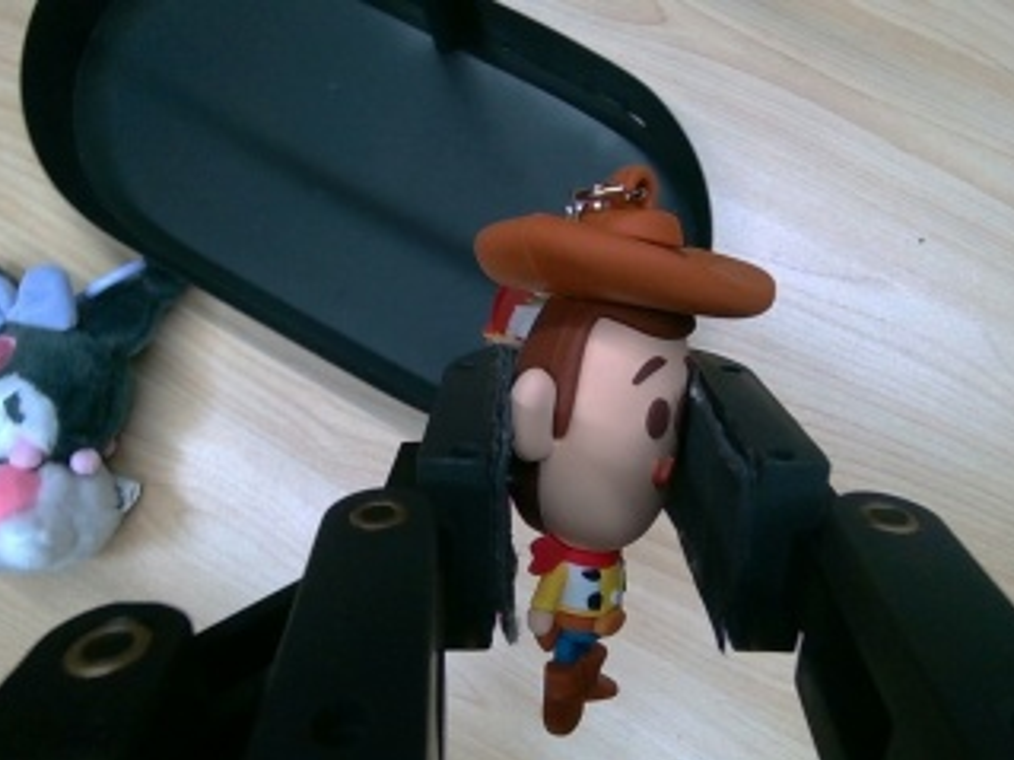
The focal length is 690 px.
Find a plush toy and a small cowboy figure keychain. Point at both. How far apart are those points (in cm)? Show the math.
Plush toy: at (33, 380), depth ≈ 25.1 cm
Small cowboy figure keychain: at (599, 262), depth ≈ 8.4 cm
Difference across the image ≈ 19.2 cm
Depth difference = 25.1 - 8.4 = 16.7 cm
Total distance = √(difference across the image² + depth difference²) = √(19.2² + 16.7²) = 25.4 cm
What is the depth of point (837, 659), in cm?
6.8
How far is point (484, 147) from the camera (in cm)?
29.3
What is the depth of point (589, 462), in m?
0.090
